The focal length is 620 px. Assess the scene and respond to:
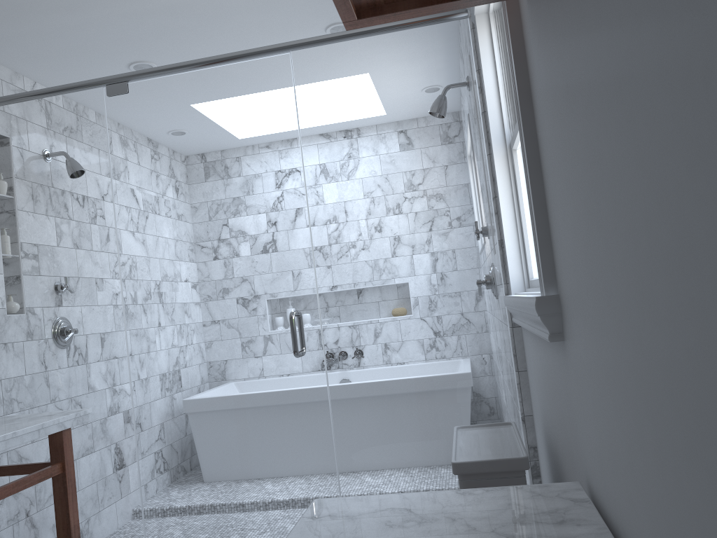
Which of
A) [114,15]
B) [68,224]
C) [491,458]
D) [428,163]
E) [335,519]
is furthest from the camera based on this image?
[428,163]

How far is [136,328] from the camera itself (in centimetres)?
584

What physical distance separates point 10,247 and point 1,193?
1.98 ft

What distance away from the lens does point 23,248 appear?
568cm

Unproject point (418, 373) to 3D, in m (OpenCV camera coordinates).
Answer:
(0.60, 1.04, 6.22)

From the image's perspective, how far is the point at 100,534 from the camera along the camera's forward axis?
495 cm

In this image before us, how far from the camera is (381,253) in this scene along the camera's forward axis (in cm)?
679

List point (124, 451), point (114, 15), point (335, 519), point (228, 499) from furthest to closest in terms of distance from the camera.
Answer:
point (124, 451) → point (228, 499) → point (114, 15) → point (335, 519)

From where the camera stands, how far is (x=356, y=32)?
2.44m

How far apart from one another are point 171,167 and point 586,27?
7019mm

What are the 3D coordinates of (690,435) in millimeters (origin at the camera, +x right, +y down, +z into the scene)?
(307, 154, 574)

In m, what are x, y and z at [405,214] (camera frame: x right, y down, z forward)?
(0.53, -0.61, 7.02)

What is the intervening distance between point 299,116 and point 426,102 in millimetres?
1530

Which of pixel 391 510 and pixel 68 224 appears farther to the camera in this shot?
pixel 68 224

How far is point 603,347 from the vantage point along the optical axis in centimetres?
90

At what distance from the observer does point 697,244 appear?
0.50 metres

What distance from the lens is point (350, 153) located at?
737 cm

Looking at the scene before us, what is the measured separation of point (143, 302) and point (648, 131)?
5.97m

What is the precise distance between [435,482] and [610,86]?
4728mm

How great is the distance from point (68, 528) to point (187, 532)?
2583 mm

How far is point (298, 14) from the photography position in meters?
2.92

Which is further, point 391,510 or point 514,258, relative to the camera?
point 514,258
